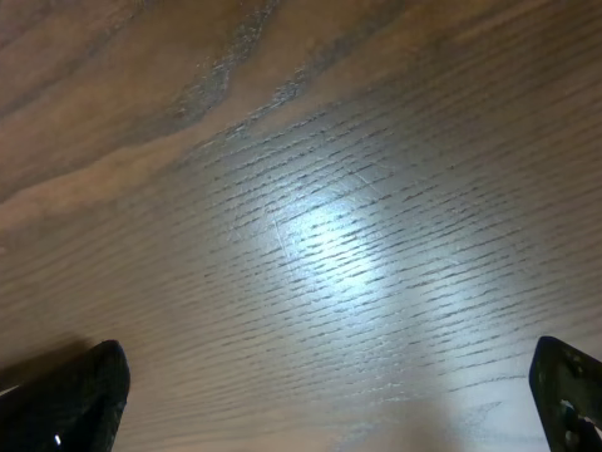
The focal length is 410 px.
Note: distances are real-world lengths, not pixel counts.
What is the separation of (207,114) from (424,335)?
0.451 feet

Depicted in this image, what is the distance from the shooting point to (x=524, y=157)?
0.14 meters

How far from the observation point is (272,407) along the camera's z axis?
234mm

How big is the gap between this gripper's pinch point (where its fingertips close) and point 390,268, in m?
0.09

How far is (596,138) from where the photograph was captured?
0.14 metres

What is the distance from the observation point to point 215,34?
13.6 centimetres

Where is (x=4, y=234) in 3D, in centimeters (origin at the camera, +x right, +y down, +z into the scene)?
(-13.7, 0.4, 19.4)

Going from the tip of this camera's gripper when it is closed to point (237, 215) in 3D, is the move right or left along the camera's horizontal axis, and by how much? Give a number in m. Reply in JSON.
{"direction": "left", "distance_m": 0.031}

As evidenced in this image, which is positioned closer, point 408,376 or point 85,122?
point 85,122

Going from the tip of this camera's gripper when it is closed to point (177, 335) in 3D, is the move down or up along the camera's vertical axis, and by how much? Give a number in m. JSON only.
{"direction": "down", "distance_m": 0.022}

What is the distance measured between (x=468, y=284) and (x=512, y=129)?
2.70 inches

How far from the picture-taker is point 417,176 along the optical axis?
15.2cm

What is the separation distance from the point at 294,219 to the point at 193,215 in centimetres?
4.3

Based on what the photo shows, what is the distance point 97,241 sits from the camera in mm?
188

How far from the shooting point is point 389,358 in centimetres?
20.2

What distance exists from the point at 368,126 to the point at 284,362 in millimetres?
131

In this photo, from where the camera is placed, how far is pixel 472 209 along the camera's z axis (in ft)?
0.51

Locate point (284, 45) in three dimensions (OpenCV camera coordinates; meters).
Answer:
(-0.006, -0.060, 0.135)

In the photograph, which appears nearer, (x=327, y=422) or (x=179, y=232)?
(x=179, y=232)

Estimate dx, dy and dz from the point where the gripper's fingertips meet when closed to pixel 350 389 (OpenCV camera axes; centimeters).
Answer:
(2.2, 5.3, 12.2)

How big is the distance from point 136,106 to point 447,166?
117 mm

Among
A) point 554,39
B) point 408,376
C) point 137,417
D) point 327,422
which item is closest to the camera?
point 554,39

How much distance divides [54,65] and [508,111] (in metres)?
0.16

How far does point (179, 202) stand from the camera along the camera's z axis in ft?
0.56

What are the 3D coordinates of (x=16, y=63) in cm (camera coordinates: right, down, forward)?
(-10.3, -5.9, 15.1)

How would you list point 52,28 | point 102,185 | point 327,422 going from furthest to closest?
point 327,422, point 102,185, point 52,28

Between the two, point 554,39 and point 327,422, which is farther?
point 327,422
